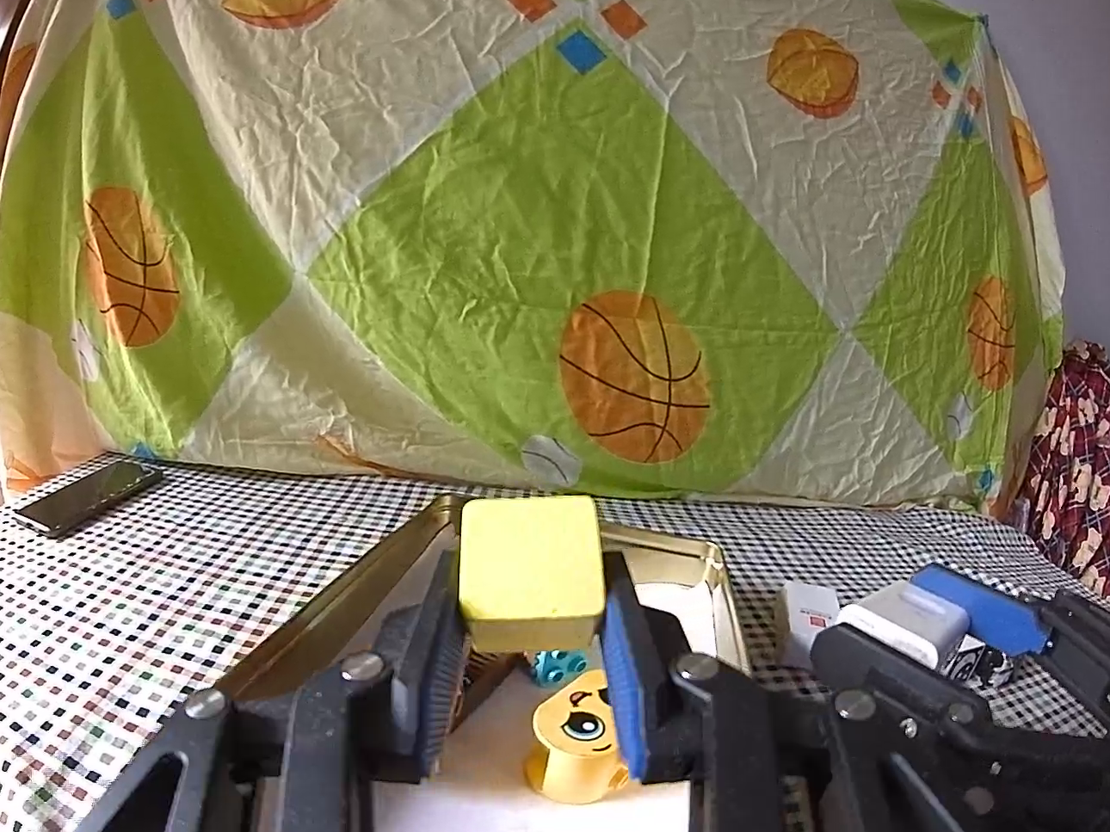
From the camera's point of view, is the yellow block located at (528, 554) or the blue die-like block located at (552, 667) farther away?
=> My answer is the blue die-like block.
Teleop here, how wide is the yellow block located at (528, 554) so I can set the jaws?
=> Looks like 2.9 cm.
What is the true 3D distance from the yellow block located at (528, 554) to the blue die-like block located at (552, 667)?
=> roughly 16.5 cm
